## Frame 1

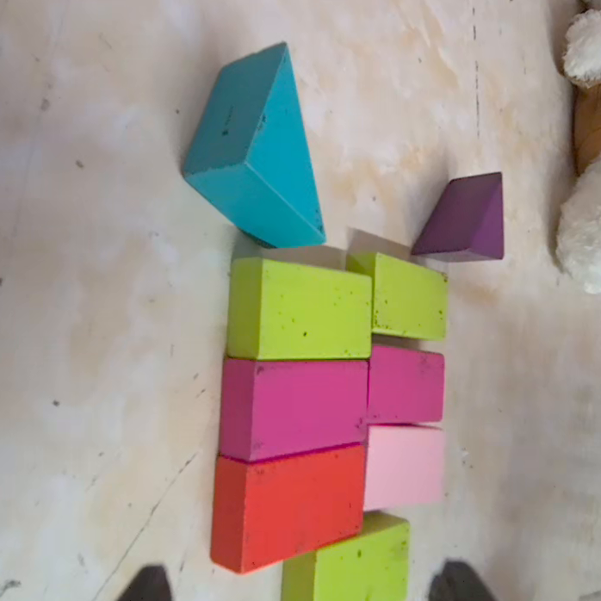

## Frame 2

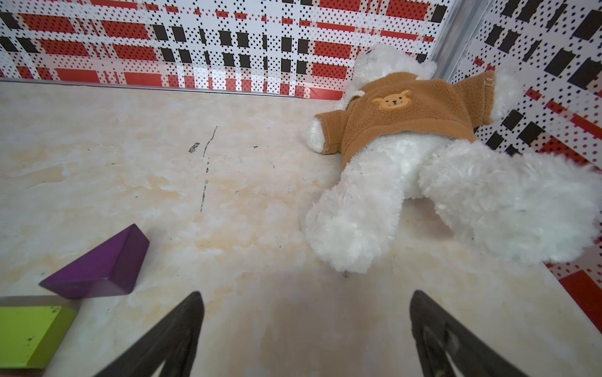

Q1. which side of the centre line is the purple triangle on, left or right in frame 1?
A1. right

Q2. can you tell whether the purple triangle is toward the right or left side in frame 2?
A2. left

